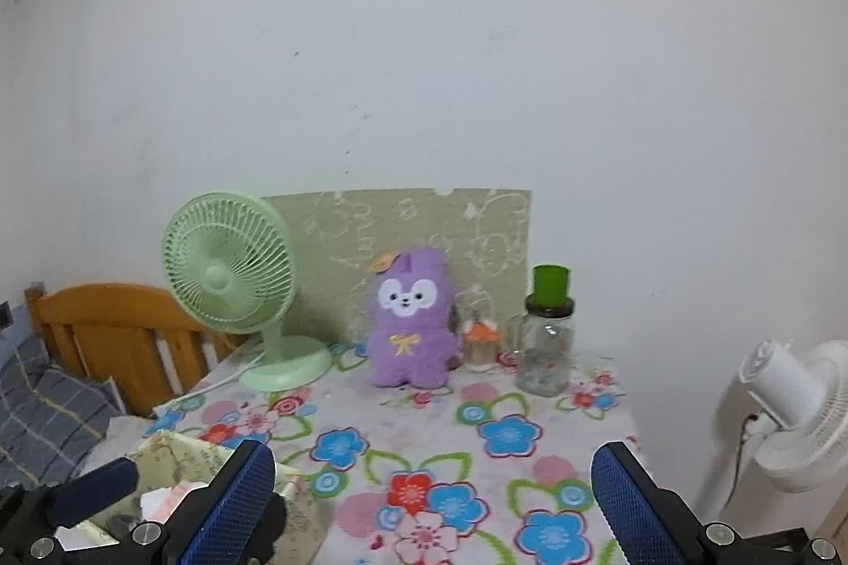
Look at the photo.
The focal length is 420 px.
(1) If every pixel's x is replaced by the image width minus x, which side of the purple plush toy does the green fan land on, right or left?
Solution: right
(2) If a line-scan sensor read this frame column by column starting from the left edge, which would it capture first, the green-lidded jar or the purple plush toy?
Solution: the purple plush toy
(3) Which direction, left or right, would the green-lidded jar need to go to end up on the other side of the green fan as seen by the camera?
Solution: left
